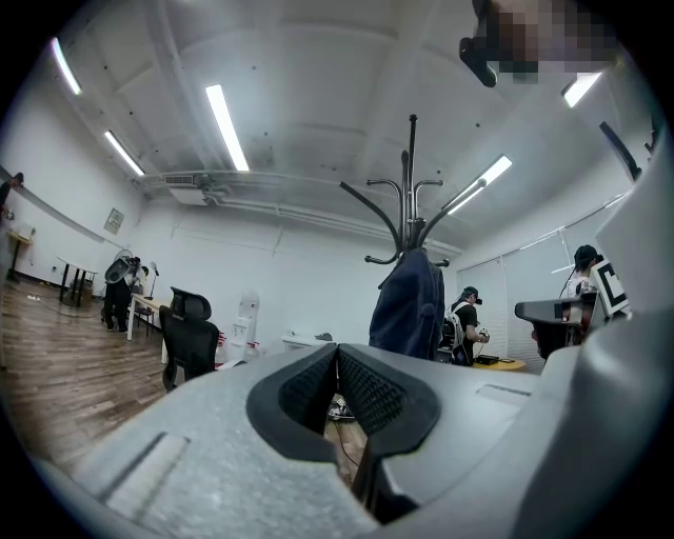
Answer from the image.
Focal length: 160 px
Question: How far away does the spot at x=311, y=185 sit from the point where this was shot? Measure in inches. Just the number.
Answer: 117.8

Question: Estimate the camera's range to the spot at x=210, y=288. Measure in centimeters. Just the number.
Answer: 256.3

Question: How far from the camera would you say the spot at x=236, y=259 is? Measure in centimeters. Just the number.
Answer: 282.3

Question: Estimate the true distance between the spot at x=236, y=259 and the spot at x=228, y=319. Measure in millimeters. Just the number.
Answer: 1155

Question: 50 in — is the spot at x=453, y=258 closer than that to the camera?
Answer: nope

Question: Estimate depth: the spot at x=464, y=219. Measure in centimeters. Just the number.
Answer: 273.1

